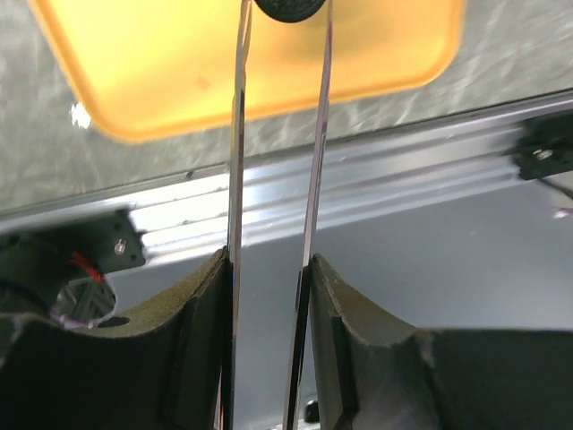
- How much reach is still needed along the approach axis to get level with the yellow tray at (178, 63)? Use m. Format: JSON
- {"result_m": 0.185}
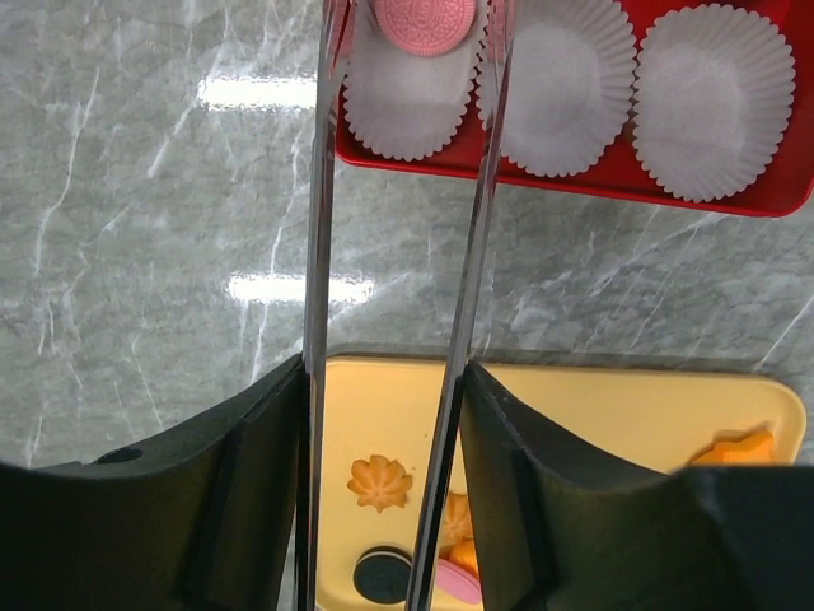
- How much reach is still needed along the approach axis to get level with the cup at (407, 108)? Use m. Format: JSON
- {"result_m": 0.154}
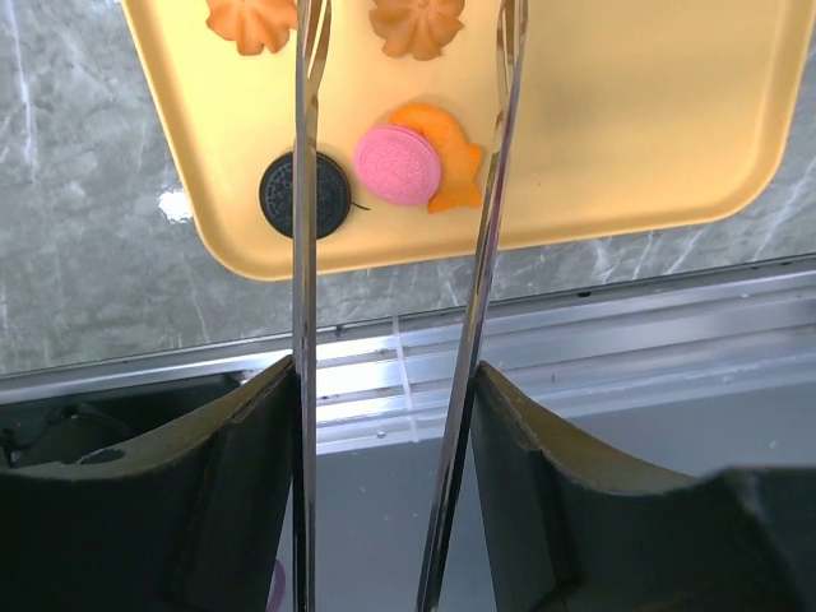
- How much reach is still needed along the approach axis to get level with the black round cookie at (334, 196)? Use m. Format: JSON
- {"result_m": 0.123}
